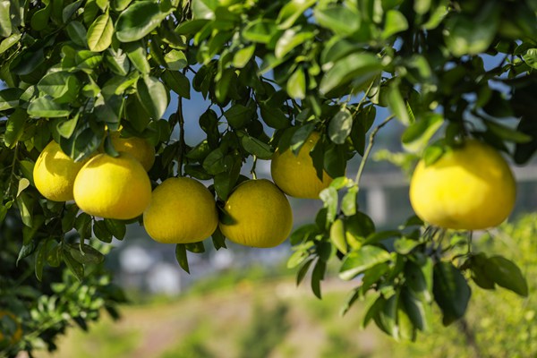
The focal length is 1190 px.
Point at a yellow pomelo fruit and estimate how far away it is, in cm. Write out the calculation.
Location: (464, 189)
Endpoints: (410, 196), (514, 182)
Size in pixels = √((514 − 410)² + (196 − 182)²) = 105 px
True size ≈ 15.4 cm
Distance from the camera = focal length × true size / size in pixels = 1190 × 15.4 / 105 = 174.5 cm
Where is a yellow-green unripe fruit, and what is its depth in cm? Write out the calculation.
Location: (181, 212)
Endpoints: (143, 219), (216, 205)
Size in pixels = √((216 − 143)² + (219 − 205)²) = 74 px
True size ≈ 13.4 cm
Distance from the camera = focal length × true size / size in pixels = 1190 × 13.4 / 74 = 215.5 cm
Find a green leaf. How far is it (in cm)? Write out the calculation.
Location: (450, 292)
Endpoints: (445, 261), (456, 319)
Size in pixels = √((456 − 445)² + (319 − 261)²) = 59 px
True size ≈ 9.0 cm
Distance from the camera = focal length × true size / size in pixels = 1190 × 9.0 / 59 = 181.5 cm
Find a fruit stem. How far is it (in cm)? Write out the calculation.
Location: (180, 135)
Endpoints: (180, 96), (181, 175)
Size in pixels = √((181 − 180)² + (175 − 96)²) = 79 px
True size ≈ 15.4 cm
Distance from the camera = focal length × true size / size in pixels = 1190 × 15.4 / 79 = 232.0 cm
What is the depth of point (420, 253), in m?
1.807
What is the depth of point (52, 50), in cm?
222.9
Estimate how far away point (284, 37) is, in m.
1.795
